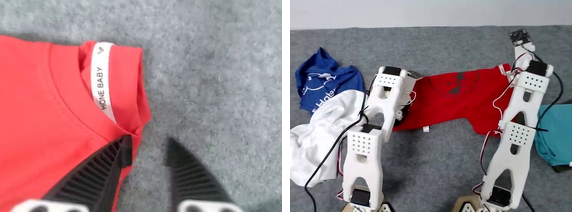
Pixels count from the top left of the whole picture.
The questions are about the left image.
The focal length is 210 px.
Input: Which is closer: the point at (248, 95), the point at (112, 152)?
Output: the point at (112, 152)
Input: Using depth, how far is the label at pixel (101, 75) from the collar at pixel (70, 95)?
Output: approx. 0.9 inches
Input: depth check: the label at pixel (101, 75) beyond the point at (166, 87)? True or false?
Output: false
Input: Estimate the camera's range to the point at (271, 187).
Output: approx. 7.3 inches
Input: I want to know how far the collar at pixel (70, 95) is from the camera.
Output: approx. 5.2 inches
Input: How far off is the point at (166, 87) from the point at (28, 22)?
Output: approx. 4.2 inches
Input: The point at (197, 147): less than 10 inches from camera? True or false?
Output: true
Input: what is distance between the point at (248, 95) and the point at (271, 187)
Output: approx. 3.4 inches
